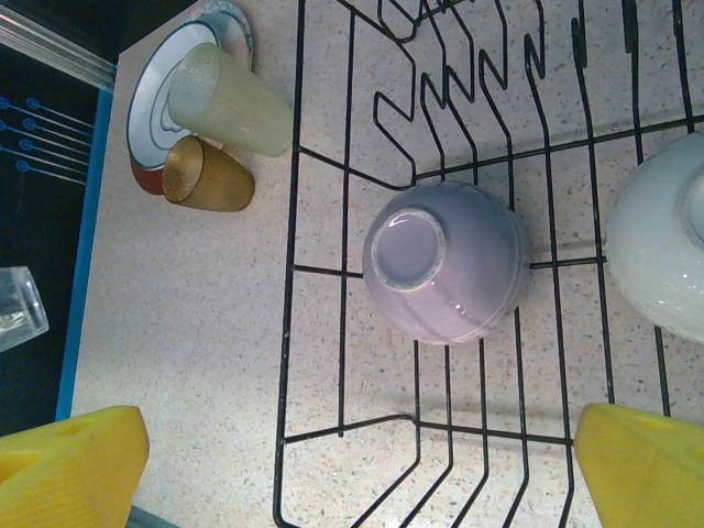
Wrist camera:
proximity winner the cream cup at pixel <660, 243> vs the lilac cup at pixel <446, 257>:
The cream cup
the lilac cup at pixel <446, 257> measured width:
106 millimetres
